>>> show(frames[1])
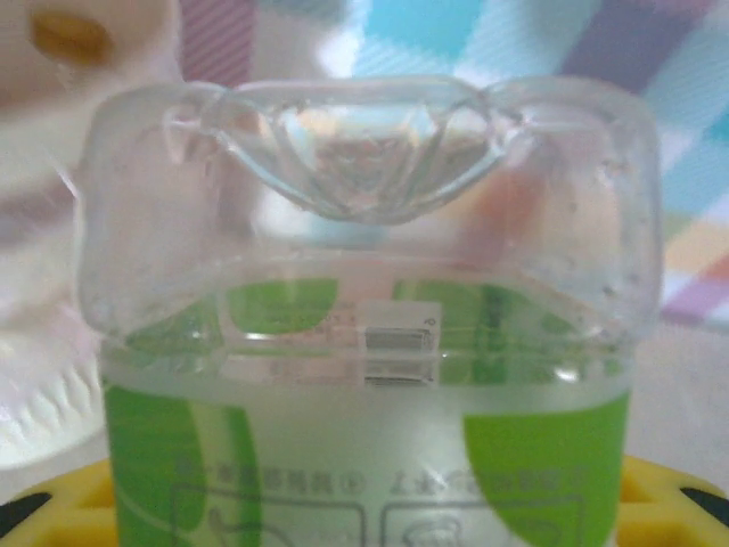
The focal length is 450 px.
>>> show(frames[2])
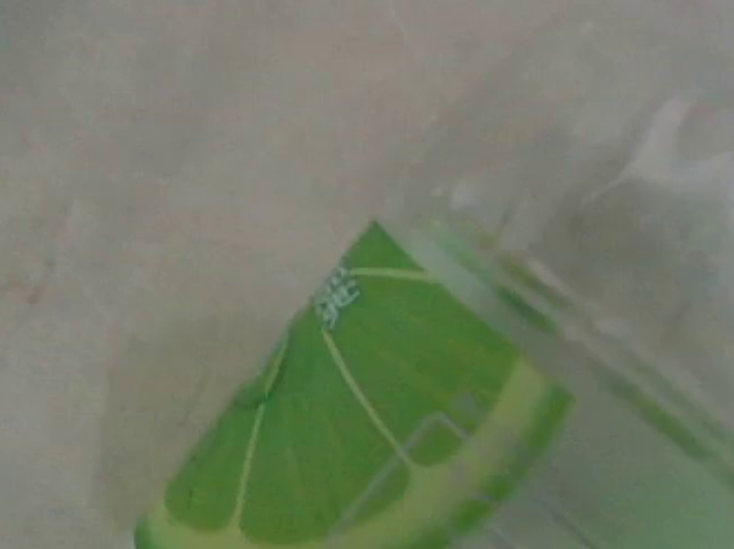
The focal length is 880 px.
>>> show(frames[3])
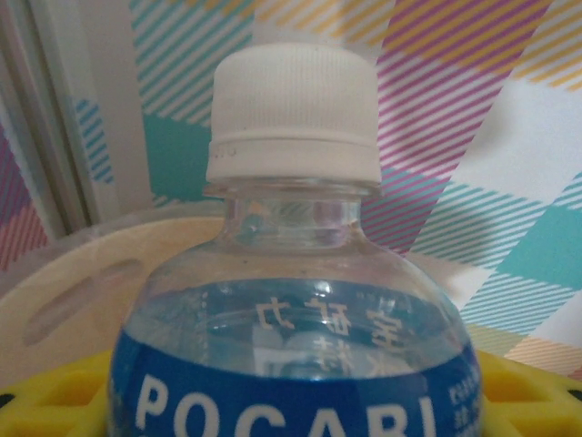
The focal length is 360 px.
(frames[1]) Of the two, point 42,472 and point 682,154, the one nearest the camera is point 42,472.
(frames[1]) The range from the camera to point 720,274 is 60 centimetres.
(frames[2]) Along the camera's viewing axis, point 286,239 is 12 centimetres out.
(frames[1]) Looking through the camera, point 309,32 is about 37 centimetres away.
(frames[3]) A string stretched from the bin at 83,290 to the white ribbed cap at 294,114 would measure 23 centimetres.
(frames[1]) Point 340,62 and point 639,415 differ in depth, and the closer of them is point 340,62.
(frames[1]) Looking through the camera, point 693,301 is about 64 centimetres away.
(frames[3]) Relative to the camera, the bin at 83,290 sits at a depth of 25 centimetres.
